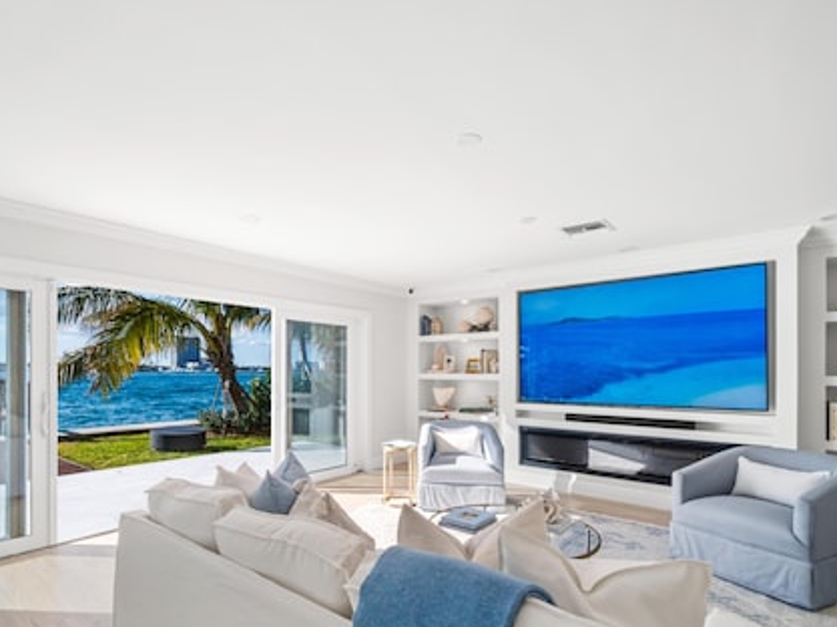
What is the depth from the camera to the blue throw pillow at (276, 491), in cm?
198.7
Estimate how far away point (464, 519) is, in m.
3.21
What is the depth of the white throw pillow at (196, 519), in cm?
191.8
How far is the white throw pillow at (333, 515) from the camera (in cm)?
183.4
